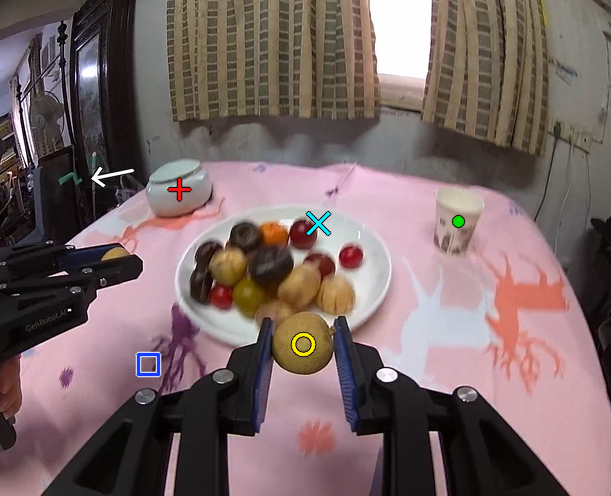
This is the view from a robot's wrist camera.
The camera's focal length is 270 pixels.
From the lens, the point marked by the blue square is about 22 centimeters away.
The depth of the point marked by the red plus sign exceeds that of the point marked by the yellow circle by 34 centimeters.
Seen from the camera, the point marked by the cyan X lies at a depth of 40 centimeters.
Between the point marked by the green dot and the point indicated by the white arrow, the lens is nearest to the point marked by the green dot.
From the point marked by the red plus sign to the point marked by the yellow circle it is 44 centimeters.
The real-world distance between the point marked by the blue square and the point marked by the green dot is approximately 40 centimeters.
